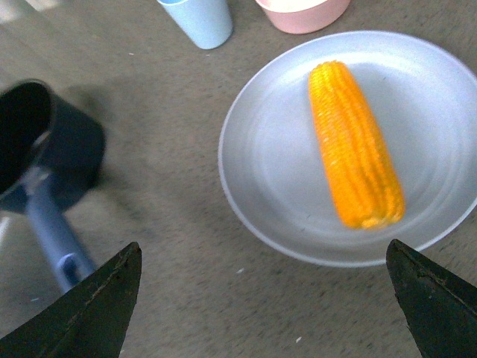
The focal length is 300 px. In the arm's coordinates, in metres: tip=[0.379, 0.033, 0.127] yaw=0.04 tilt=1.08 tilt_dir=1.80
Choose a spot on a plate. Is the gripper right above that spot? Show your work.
Plate: at (419, 89)
Spot straight below the gripper: (317, 309)
Offset right in the picture: about 0.114 m
Offset up in the picture: about 0.172 m
Picture right, in the arm's axes = (cos(yaw), sin(yaw)) = (cos(0.04), sin(0.04)) = (0.999, 0.040)
Picture up, in the arm's axes = (-sin(yaw), cos(yaw)) = (-0.040, 0.999)
Move = offset right * picture right + offset up * picture up = 0.114 * (0.999, 0.040) + 0.172 * (-0.040, 0.999) = (0.107, 0.176) m
Target = tip + move = (0.379, 0.033) + (0.107, 0.176) = (0.486, 0.209) m
Distance to move = sqrt(0.107^2 + 0.176^2) = 0.206 m
Lined up (within 0.02 m)? 0.206 >= 0.02, so no
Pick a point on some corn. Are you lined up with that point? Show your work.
Corn: at (367, 192)
Spot straight below the gripper: (317, 309)
Offset right in the picture: about 0.050 m
Offset up in the picture: about 0.069 m
Picture right, in the arm's axes = (cos(yaw), sin(yaw)) = (cos(0.04), sin(0.04)) = (0.999, 0.040)
Picture up, in the arm's axes = (-sin(yaw), cos(yaw)) = (-0.040, 0.999)
Move = offset right * picture right + offset up * picture up = 0.050 * (0.999, 0.040) + 0.069 * (-0.040, 0.999) = (0.047, 0.071) m
Target = tip + move = (0.379, 0.033) + (0.047, 0.071) = (0.426, 0.104) m
Distance to move = sqrt(0.047^2 + 0.071^2) = 0.085 m
Lined up (within 0.02 m)? 0.085 >= 0.02, so no
